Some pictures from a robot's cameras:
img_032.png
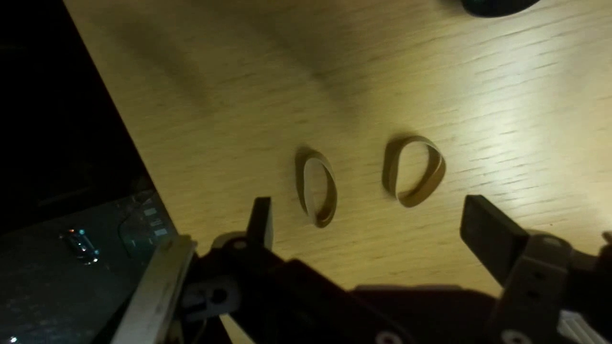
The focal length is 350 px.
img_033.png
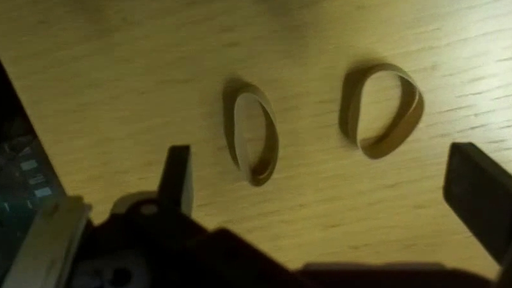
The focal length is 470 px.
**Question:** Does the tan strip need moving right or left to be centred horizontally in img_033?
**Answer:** left

